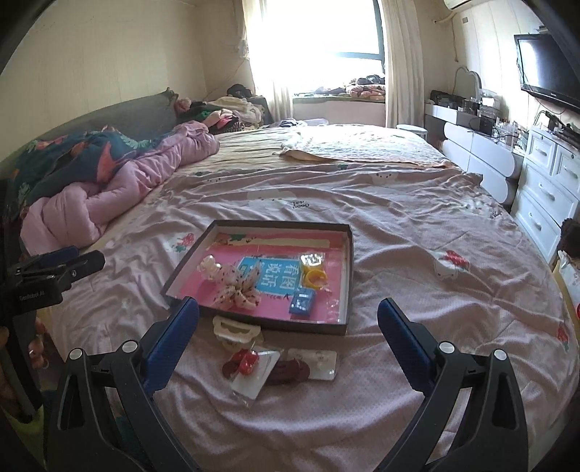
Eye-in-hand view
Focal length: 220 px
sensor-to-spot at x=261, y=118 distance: 233.4 cm.
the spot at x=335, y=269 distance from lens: 38.6 cm.
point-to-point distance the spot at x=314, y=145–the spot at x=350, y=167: 42.9 cm.
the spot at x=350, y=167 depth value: 74.0 cm.
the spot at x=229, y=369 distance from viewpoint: 24.6 cm.
